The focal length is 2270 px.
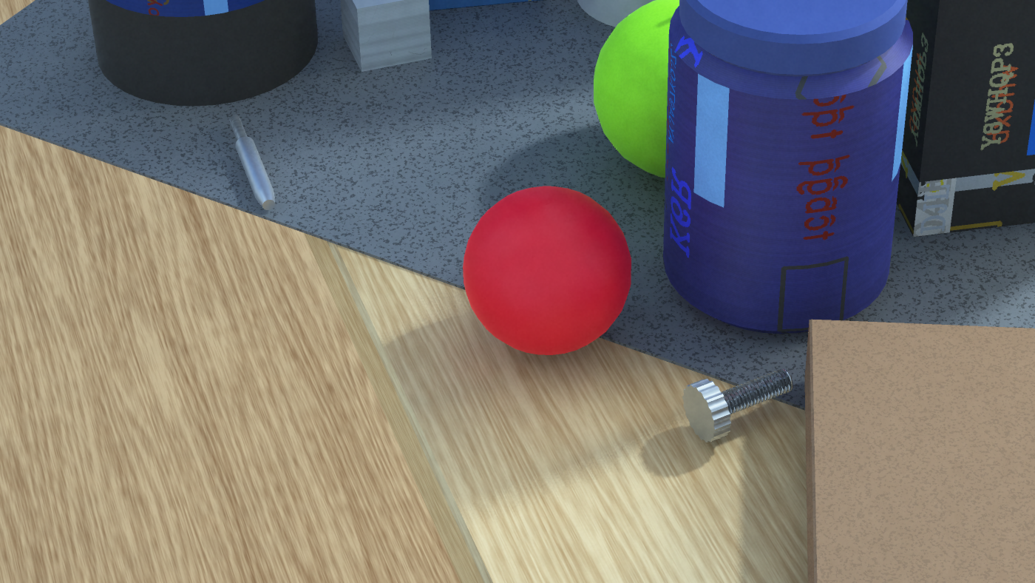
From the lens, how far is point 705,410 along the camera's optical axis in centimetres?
70.7

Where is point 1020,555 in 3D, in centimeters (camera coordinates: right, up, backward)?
(14.2, -7.4, -63.8)

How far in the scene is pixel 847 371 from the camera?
0.702 m

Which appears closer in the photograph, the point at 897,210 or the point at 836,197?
the point at 836,197

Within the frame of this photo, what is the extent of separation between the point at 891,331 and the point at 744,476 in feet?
0.219

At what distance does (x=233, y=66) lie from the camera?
863 mm

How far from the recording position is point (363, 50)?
882 millimetres

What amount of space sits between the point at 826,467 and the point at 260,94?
310 millimetres

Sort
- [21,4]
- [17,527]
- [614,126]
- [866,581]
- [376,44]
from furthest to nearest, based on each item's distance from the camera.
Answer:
[21,4] → [17,527] → [376,44] → [614,126] → [866,581]

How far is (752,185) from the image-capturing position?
715mm

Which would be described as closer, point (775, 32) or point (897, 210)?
point (775, 32)

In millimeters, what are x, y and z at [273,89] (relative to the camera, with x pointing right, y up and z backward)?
(-95, 78, -879)

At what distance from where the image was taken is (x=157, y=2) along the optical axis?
844 millimetres

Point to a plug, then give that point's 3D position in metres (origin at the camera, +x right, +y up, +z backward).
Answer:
(253, 166), at (-0.096, 0.046, -0.827)

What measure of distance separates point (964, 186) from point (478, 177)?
17.5 centimetres

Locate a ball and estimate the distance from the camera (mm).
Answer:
(547,270), 715 mm

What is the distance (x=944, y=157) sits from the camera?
777mm

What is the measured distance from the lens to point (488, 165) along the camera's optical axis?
0.837 meters

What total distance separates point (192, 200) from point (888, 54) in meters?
1.773
